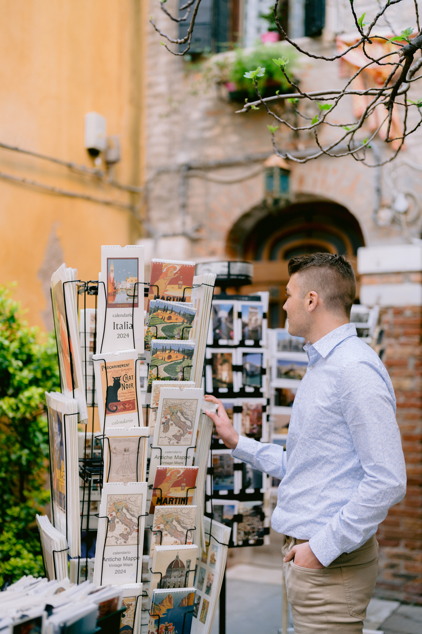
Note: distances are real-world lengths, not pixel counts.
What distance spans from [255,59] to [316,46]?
1.87 ft

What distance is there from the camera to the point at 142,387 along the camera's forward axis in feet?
8.77

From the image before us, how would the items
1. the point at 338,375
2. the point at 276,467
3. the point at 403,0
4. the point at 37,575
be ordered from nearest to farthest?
the point at 338,375, the point at 276,467, the point at 37,575, the point at 403,0

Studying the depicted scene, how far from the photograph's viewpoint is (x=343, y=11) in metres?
5.01

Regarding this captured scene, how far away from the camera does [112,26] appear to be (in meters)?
5.54

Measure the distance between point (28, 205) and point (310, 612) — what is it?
3.74 meters

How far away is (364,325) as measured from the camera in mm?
3963

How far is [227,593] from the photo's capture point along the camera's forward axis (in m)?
4.62

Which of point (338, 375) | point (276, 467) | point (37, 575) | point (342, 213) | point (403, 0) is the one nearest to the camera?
point (338, 375)

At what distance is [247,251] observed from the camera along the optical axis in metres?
5.81

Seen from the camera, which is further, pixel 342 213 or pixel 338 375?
pixel 342 213

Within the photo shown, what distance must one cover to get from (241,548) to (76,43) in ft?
15.3

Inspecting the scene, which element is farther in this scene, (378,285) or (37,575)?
(378,285)

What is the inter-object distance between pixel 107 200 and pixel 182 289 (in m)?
3.39

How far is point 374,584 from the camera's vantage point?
2.03m

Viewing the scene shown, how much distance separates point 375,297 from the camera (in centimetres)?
479

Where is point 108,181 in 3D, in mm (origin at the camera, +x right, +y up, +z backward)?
(-939, 1234, -5500)

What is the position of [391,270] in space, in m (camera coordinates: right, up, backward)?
(1.42, 0.37, -4.73)

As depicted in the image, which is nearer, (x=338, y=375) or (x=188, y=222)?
(x=338, y=375)

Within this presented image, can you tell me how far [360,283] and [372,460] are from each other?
3563 mm

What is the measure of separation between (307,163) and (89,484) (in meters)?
3.63

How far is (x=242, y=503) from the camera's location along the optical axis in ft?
10.3

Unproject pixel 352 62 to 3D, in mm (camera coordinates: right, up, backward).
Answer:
(1136, 2040, -4840)
